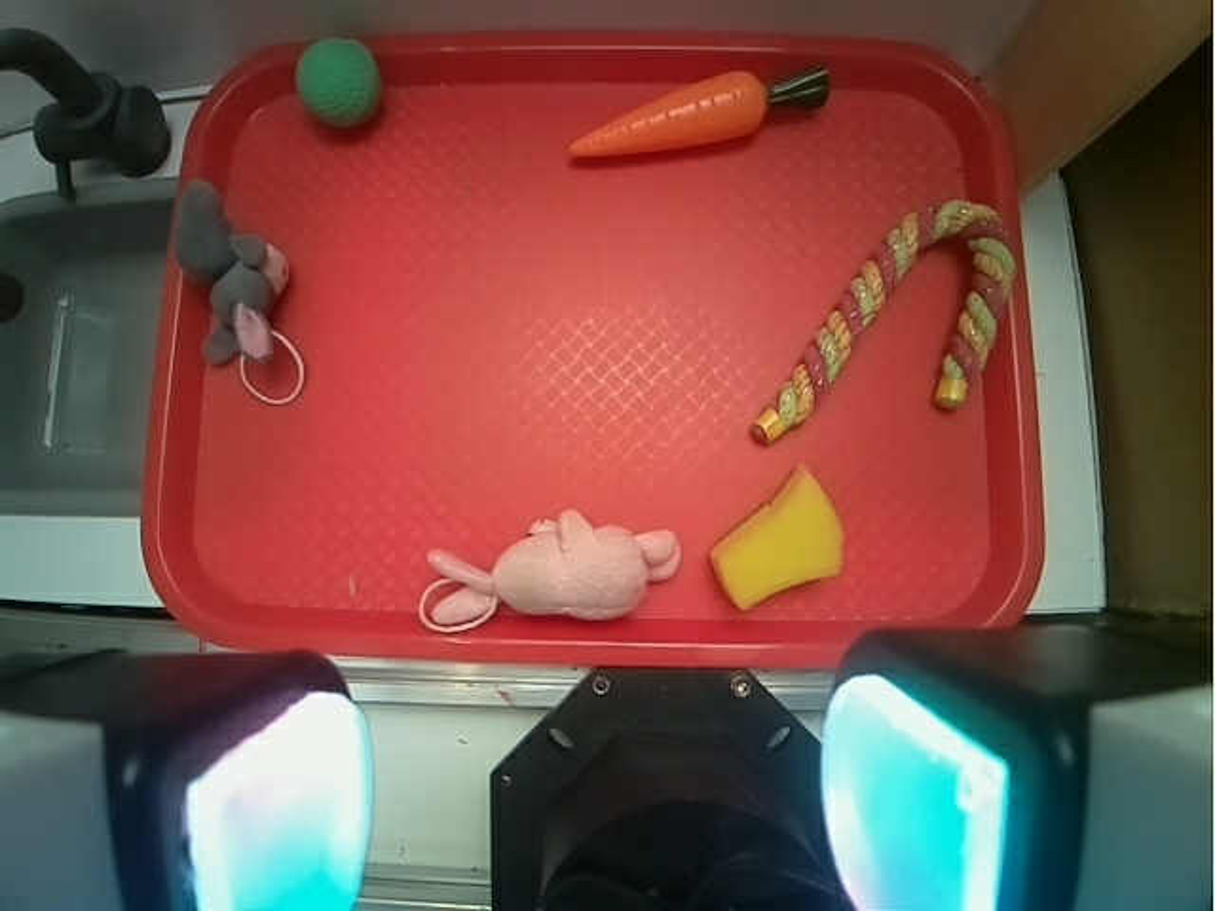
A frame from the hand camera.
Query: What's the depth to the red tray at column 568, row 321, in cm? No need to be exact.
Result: Its depth is about 32 cm.
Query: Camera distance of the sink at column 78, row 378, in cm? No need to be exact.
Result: It's about 34 cm away.
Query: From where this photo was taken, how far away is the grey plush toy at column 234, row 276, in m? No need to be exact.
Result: Roughly 0.30 m from the viewpoint.
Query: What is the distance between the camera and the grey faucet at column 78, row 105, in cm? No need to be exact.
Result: It's about 30 cm away.
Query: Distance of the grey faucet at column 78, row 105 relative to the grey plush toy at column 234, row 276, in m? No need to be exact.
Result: About 0.13 m.
